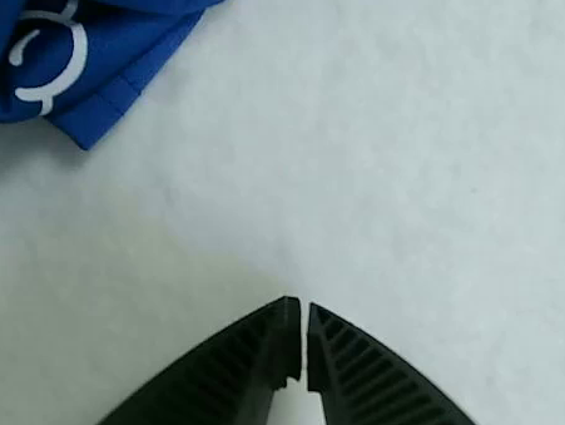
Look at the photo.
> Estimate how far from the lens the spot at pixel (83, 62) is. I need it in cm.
~13.2 cm
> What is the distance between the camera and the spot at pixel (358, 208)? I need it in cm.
~13.8 cm
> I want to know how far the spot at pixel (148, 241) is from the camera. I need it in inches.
~5.5 in
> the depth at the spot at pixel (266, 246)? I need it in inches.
~5.4 in
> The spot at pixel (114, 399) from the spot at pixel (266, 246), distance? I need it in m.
~0.050 m
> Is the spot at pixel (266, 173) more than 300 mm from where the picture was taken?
nope
